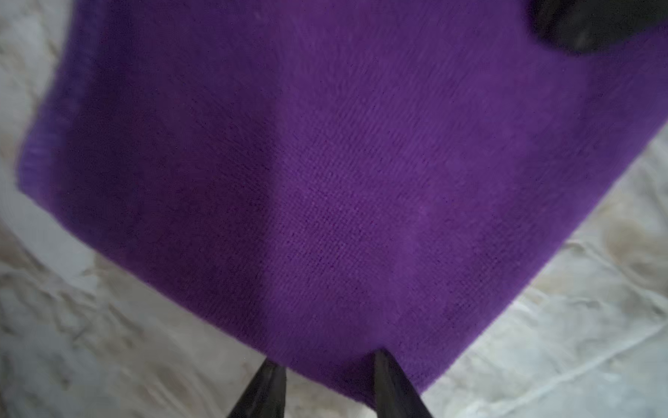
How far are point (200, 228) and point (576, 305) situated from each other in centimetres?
13.7

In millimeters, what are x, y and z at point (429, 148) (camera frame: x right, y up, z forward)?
(29, 17, 77)

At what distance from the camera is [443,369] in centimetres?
9.3

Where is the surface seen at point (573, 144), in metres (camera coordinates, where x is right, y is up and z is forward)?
(0.070, 0.018, 0.075)

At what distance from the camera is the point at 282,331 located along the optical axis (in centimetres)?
9.2

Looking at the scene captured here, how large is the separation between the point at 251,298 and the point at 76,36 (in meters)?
0.093

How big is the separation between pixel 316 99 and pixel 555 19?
2.48 inches

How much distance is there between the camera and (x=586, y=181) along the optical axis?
3.07 inches

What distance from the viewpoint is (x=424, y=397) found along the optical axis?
10.0 cm

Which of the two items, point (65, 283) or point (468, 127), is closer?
point (468, 127)

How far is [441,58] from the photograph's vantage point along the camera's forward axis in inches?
2.83

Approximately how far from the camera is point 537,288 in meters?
0.089

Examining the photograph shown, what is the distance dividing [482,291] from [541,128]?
0.169 ft

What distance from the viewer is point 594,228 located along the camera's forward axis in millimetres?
84

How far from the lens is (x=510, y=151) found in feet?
0.253

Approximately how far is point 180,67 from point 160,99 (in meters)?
0.012

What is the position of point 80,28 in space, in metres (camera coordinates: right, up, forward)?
(-0.076, 0.051, 0.077)

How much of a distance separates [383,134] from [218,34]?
5.5 cm

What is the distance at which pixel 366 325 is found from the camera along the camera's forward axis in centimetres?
9.1

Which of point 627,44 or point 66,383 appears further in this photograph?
point 66,383
